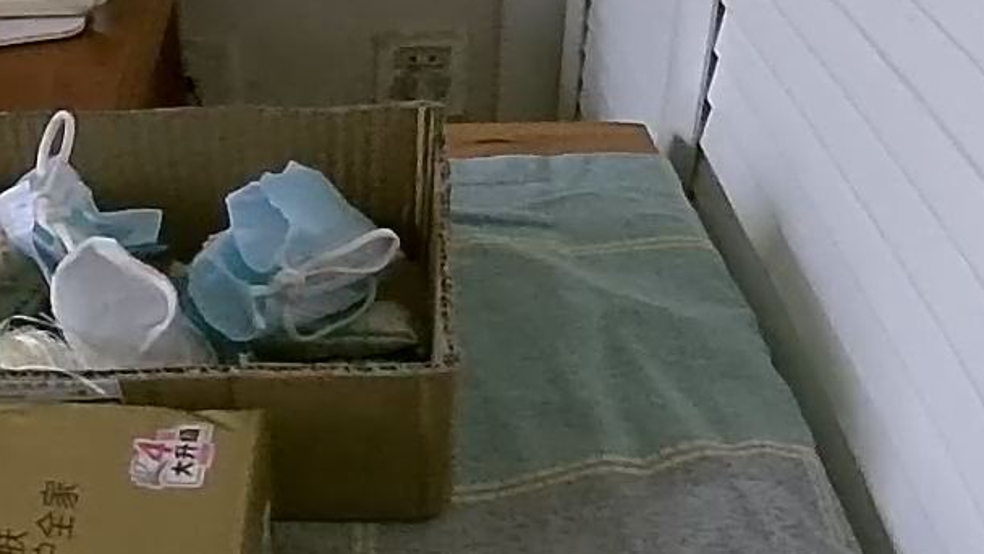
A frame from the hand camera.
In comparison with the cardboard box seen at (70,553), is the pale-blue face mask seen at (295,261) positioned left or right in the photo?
right

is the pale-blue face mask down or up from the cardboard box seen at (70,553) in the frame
up

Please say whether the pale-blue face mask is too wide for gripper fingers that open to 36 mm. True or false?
true

